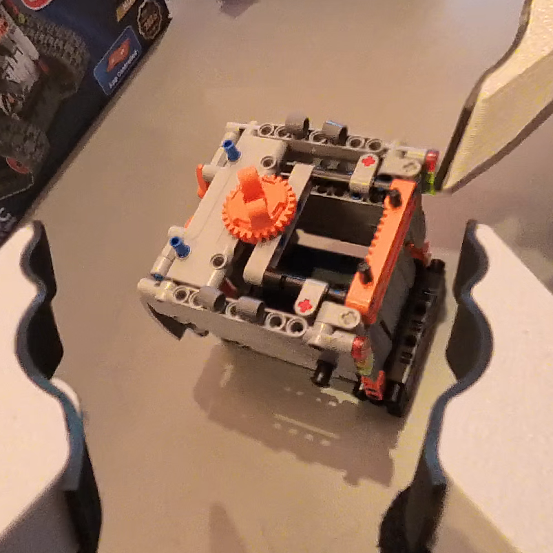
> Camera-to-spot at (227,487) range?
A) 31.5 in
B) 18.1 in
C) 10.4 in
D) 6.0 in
C)
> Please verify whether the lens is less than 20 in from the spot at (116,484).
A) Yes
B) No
A)
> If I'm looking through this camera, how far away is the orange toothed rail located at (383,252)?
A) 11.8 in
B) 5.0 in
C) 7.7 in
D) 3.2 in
C)
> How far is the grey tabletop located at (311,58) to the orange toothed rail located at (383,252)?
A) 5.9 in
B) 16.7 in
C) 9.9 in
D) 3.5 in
C)
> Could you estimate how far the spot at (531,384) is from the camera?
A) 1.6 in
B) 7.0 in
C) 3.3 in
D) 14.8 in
C)
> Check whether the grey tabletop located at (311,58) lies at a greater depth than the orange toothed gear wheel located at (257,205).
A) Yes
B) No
A)
